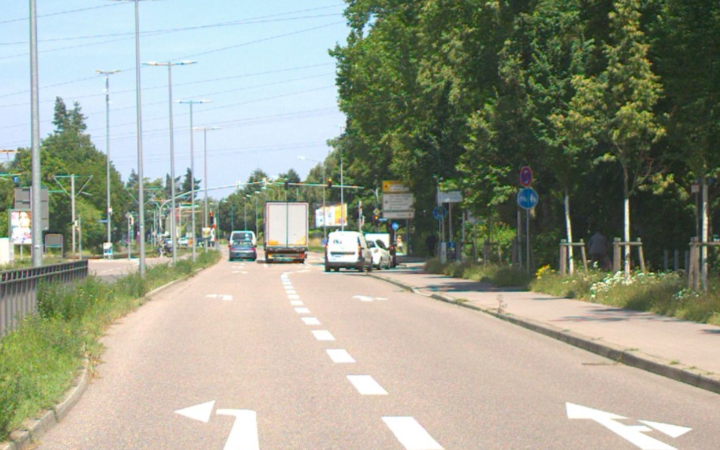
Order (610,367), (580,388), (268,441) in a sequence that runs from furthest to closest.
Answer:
(610,367), (580,388), (268,441)

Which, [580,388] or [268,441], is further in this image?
[580,388]

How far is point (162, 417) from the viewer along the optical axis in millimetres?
19570

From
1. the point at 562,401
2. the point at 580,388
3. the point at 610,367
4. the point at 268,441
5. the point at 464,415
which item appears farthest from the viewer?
the point at 610,367

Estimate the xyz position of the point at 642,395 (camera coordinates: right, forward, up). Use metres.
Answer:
(2.67, 22.61, -1.61)

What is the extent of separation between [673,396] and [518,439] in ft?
17.1

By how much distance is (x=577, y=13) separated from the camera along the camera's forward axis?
59.8m

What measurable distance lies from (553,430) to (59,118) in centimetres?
2470

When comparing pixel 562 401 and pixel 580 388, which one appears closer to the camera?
pixel 562 401

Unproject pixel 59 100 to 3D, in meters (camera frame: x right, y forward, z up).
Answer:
(-5.30, 41.71, 2.19)

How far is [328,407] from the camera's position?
67.0 ft

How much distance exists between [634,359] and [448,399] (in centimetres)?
821

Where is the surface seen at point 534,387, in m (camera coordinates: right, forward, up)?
(1.75, 23.83, -1.61)

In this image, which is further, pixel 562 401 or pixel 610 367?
pixel 610 367

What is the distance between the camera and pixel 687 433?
18.2 m

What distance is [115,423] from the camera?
18.7 meters

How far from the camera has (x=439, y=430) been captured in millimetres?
18187

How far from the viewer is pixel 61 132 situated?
4167 cm

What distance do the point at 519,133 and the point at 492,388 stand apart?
47.2m

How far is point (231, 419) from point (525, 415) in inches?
98.7

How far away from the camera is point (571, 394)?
73.7ft

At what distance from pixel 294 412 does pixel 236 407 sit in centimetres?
62

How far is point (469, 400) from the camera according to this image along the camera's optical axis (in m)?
21.7
